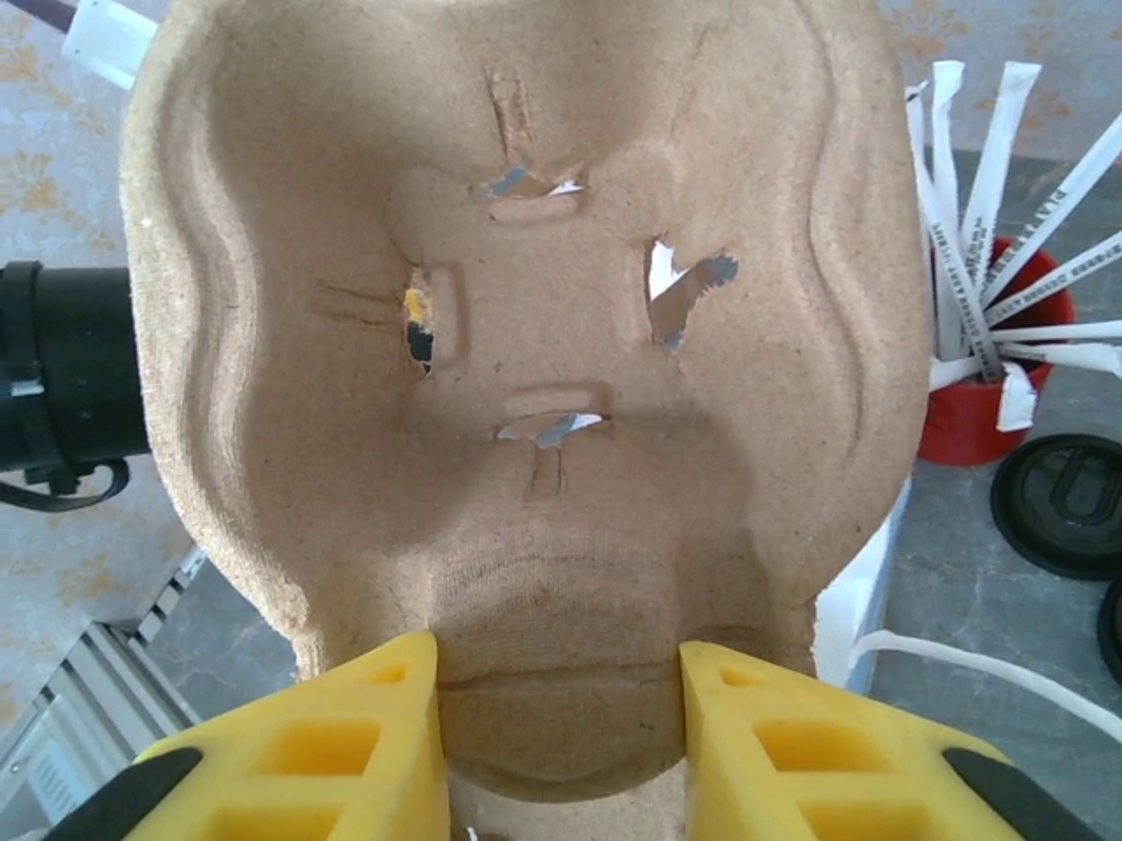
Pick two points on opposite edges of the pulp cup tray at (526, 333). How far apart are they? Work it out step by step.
Real span ≈ 10.0 cm
Opposite edges: (148, 420), (921, 420)
Span in the image = 921 - 148 = 773 px
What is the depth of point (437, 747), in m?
0.072
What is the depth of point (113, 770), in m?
0.601
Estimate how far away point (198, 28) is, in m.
0.089
